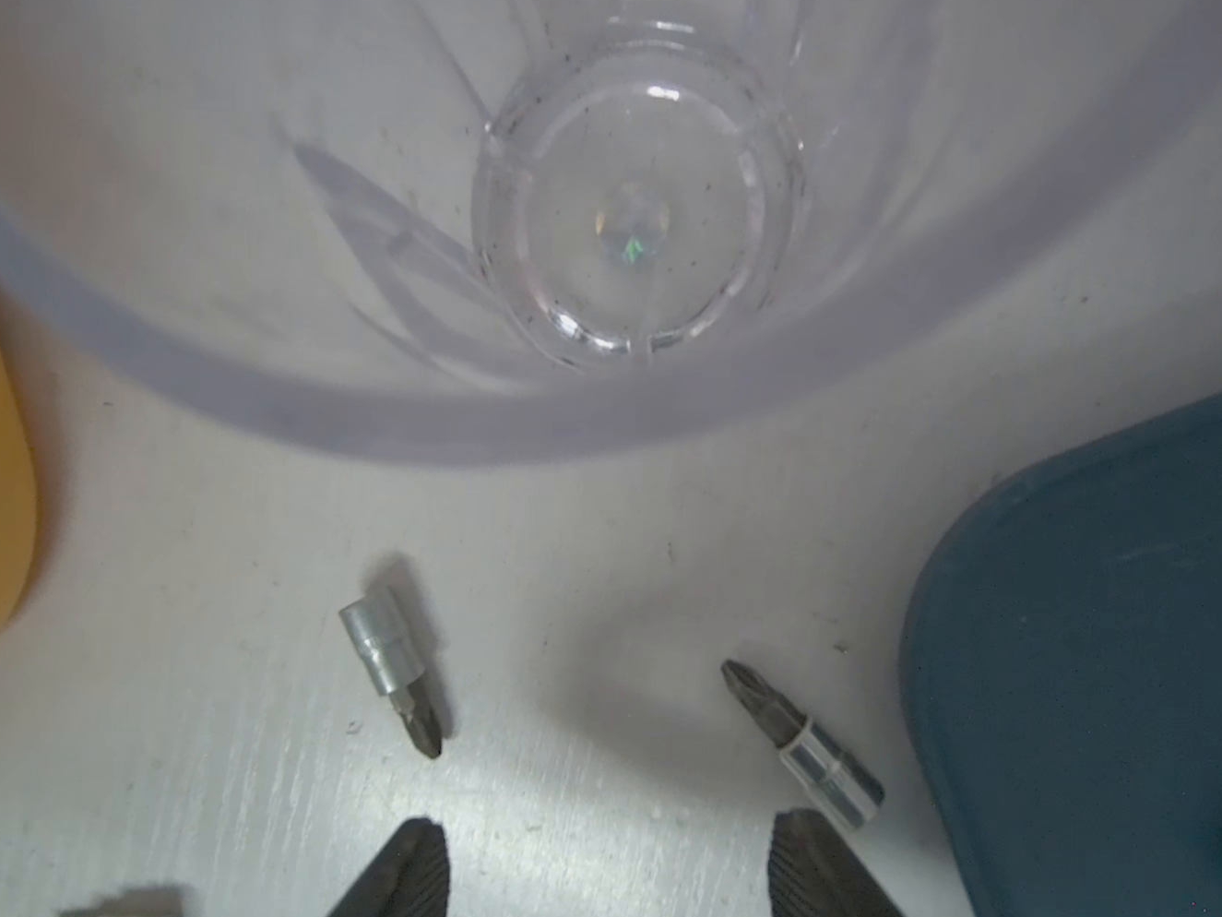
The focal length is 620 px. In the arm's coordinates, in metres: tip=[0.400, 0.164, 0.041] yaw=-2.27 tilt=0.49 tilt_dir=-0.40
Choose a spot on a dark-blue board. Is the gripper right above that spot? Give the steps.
Dark-blue board: at (1161, 613)
Going straight down, the gripper lands at: (595, 749)
Error right in the picture ≈ 0.098 m
Error up in the picture ≈ 0.030 m
Picture right, in the arm's axes = (cos(yaw), sin(yaw)) = (cos(-2.27), sin(-2.27)) = (-0.644, -0.765)
Picture up, in the arm's axes = (-sin(yaw), cos(yaw)) = (0.765, -0.644)
Move = error right * picture right + error up * picture up = 0.098 * (-0.644, -0.765) + 0.030 * (0.765, -0.644) = (-0.040, -0.094) m
New position = tip + move = (0.400, 0.164) + (-0.040, -0.094) = (0.360, 0.070) m
Length of the move = sqrt((-0.040)^2 + (-0.094)^2) = 0.102 m
Lined up (within 0.02 m)? 0.102 >= 0.02, so no
